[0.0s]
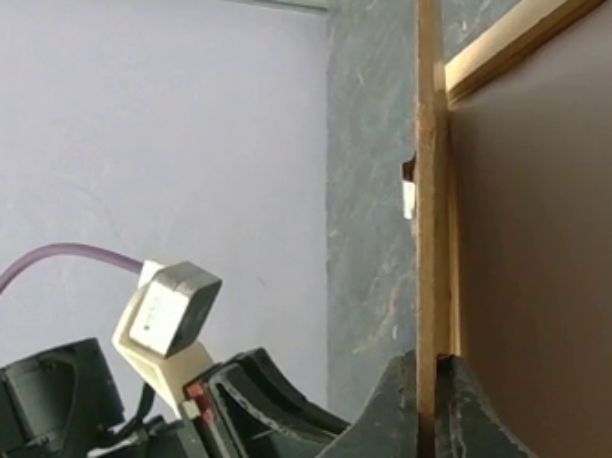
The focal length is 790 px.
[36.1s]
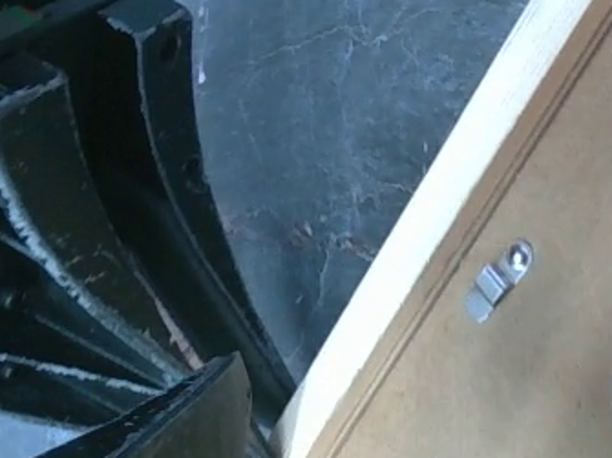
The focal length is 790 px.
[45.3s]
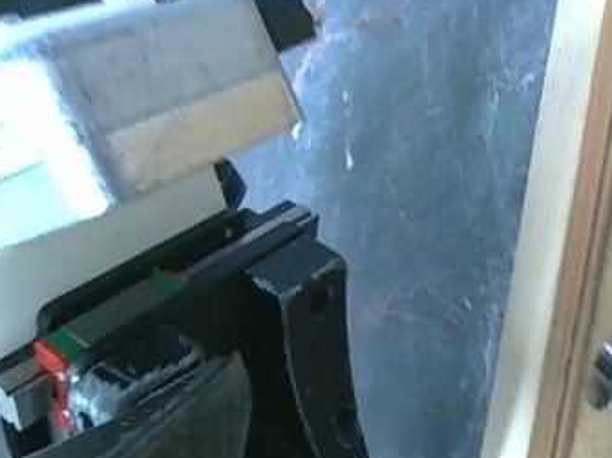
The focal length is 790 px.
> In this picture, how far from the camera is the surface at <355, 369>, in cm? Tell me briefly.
Close to 25.9 centimetres.
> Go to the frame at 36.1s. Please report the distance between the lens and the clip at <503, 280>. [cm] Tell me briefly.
Somewhere near 18.2 centimetres.
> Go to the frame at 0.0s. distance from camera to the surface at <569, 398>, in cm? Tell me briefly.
30.7 centimetres, roughly.
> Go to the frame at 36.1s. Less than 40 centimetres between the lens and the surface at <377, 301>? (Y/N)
Y.
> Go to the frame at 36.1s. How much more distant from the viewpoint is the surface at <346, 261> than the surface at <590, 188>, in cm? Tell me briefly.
That's about 6.1 centimetres.
